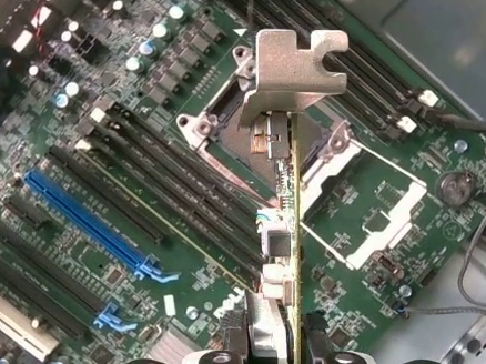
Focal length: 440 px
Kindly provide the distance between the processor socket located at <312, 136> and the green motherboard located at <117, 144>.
Approx. 12.3 cm
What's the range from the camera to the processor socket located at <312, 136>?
Approx. 27.6 cm
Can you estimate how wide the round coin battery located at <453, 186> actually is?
Approx. 2.7 cm
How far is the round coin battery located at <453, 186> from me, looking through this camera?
Approx. 27.8 cm
